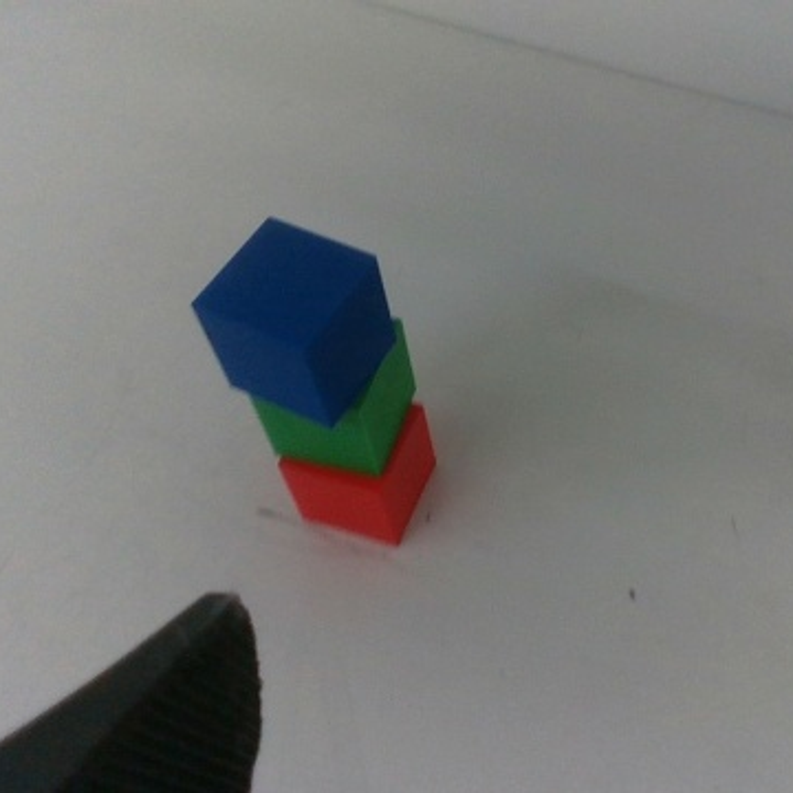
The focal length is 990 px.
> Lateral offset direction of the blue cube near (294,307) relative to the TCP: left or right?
My answer: left.
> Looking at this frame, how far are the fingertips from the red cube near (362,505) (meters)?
I estimate 0.330 meters.
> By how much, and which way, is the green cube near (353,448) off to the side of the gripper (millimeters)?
Maybe 70 millimeters to the left.
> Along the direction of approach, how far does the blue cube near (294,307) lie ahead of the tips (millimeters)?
Roughly 249 millimeters.
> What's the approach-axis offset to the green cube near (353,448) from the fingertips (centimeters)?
Looks like 28.1 centimeters.
